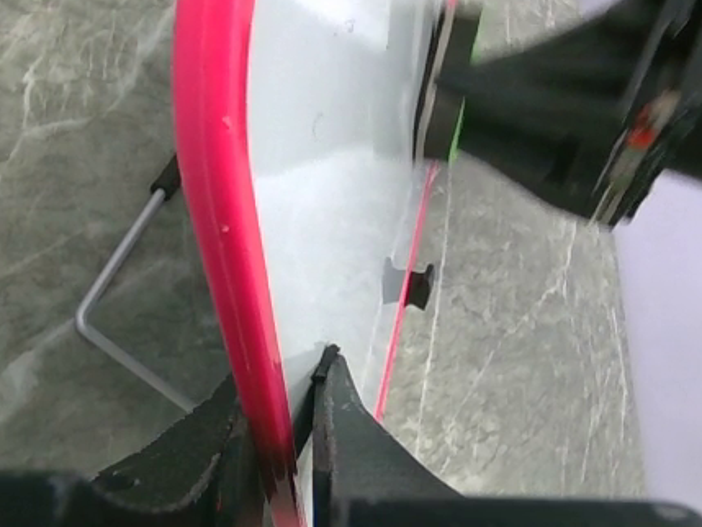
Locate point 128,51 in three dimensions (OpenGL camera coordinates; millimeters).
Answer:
(-102, 97, -290)

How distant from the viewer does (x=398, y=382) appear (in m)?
0.409

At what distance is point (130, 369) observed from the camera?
264 mm

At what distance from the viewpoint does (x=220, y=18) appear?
7.5cm

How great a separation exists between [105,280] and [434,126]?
0.515ft

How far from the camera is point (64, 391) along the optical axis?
240mm

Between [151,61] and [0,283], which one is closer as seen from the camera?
[0,283]

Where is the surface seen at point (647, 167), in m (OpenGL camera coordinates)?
(0.120, 0.039, -0.267)

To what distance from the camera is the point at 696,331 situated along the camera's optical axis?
775mm

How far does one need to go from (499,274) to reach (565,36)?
0.898 ft

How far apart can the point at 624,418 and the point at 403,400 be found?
0.428 meters

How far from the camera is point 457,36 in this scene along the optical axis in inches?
11.58

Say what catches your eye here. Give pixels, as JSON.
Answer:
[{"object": "thin wire leg", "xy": [87, 308]}]

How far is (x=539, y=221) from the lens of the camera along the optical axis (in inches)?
24.52

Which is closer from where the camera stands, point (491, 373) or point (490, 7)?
point (491, 373)

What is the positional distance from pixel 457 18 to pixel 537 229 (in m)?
0.352

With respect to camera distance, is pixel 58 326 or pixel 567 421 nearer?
pixel 58 326

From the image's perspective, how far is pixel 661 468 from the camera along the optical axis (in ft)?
2.560
